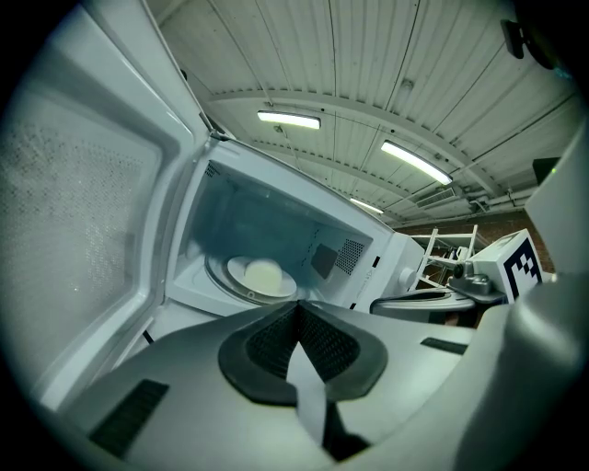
Operator: Give me the depth of the spot at (167, 262). A rough figure will do. Answer in a sentence.
Robot: Relative to the camera, the spot at (167, 262) sits at a depth of 14 centimeters.
Operator: Measure how much further back the spot at (261, 143) is relative to the spot at (195, 293). A rough figure will do. Answer in a sentence.
Robot: Behind the spot at (195, 293), at a greater camera distance, sits the spot at (261, 143), by 373 centimeters.
Operator: I'm trying to tell which is farther from the camera, the spot at (341, 160) or the spot at (368, 277). Answer in a sentence.
Robot: Between the spot at (368, 277) and the spot at (341, 160), the one that lies farther from the camera is the spot at (341, 160).
Operator: distance from the spot at (368, 277) to the spot at (270, 242)? A rough figure will do. Answer in a sentence.
Robot: The direct distance between the spot at (368, 277) and the spot at (270, 242) works out to 31 centimeters.
Operator: Do you think the spot at (270, 242) or the spot at (174, 195) is closer to the camera? Answer in a sentence.
Robot: Comparing how far the spot at (270, 242) and the spot at (174, 195) are from the camera, the nearer is the spot at (174, 195).
Operator: Estimate, in the real 3D scene, the distance from the spot at (261, 143) to the spot at (195, 293). A rough figure will do. Answer in a sentence.
Robot: The real-world distance between the spot at (261, 143) and the spot at (195, 293) is approximately 484 centimeters.
